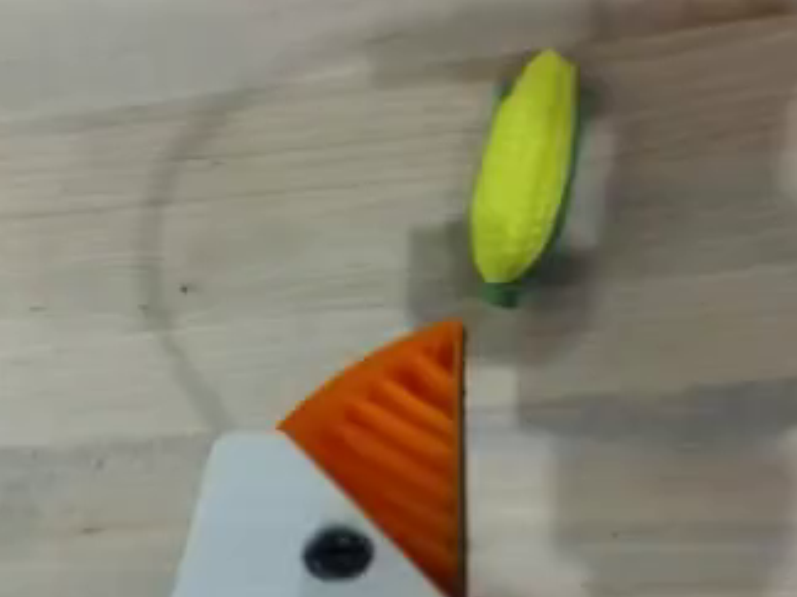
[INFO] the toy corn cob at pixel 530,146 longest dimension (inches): 3.6
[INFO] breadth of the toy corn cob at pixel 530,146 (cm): 3.0
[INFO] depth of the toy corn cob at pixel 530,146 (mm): 295
